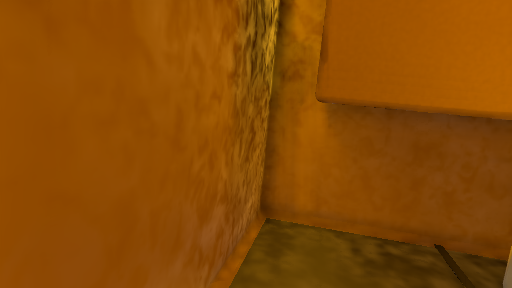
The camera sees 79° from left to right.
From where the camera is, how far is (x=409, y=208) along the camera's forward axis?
601mm

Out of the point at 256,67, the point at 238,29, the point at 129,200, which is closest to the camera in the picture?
the point at 129,200

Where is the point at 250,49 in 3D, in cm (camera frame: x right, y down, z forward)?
(-0.8, -13.2, 43.2)

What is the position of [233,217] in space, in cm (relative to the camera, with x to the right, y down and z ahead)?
(-3.3, 10.8, 45.6)

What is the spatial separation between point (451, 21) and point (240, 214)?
1.216 ft

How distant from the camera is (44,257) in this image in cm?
13.9

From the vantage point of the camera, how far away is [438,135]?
57.3 centimetres

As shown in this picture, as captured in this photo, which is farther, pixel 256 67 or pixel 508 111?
pixel 256 67

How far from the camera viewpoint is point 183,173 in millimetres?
270

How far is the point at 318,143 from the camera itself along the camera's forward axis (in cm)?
62.5

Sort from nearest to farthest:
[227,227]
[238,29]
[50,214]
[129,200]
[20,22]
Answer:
[20,22] → [50,214] → [129,200] → [238,29] → [227,227]

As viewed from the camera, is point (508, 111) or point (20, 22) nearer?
point (20, 22)

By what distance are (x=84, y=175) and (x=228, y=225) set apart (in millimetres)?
298

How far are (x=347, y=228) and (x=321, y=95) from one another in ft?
1.292

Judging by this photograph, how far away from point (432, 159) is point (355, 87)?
0.364 metres

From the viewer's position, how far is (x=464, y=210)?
57.9cm

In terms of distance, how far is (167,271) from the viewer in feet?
0.864

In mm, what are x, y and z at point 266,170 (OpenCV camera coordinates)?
(22, 56, 651)

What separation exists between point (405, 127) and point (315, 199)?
0.223m

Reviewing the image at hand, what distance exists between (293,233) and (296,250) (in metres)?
0.066

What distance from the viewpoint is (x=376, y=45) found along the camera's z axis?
303 millimetres

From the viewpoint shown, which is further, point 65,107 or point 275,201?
point 275,201

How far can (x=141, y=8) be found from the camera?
18.5 centimetres
